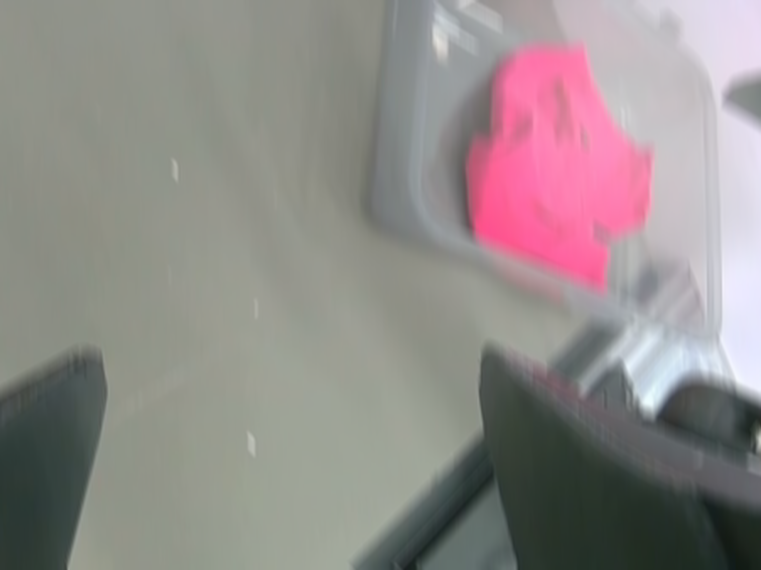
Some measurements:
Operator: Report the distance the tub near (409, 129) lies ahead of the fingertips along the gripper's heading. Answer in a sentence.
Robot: To be level with the tub near (409, 129), the gripper must still advance 0.337 metres.
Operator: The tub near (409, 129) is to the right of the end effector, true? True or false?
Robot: True
